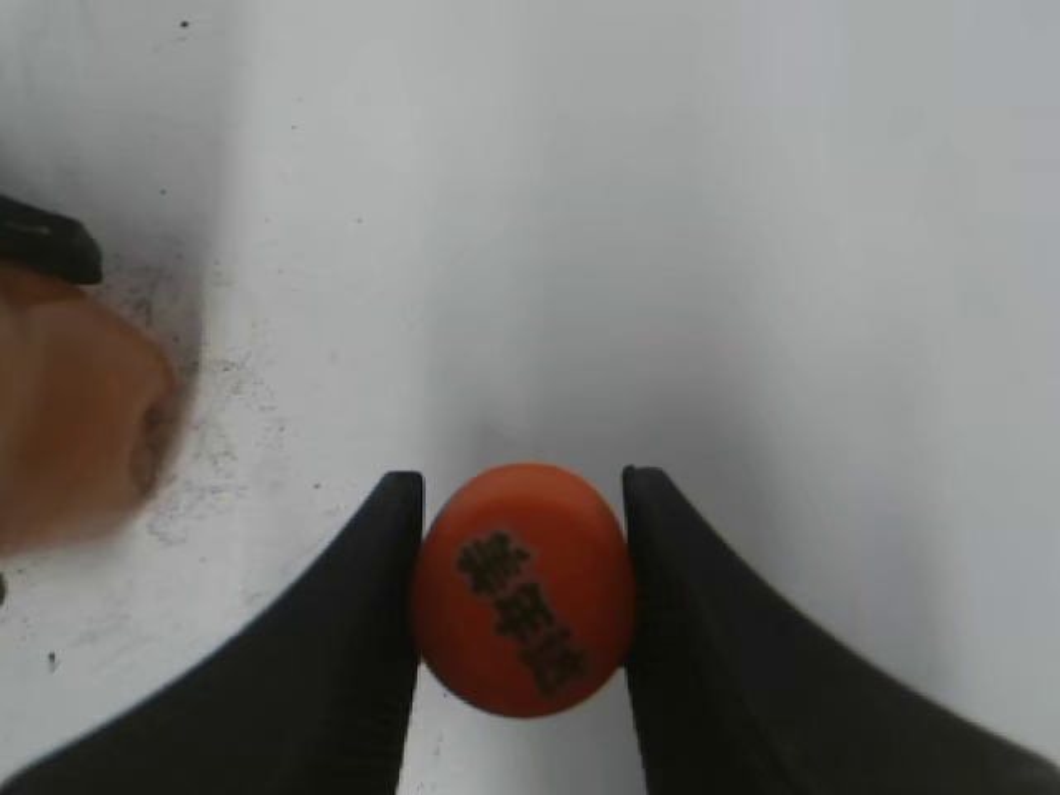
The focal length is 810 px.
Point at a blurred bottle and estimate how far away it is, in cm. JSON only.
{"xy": [67, 416], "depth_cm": 14.4}
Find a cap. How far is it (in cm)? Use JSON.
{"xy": [525, 587], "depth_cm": 9.8}
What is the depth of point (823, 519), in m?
0.171
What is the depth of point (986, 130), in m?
0.186
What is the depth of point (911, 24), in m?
0.192
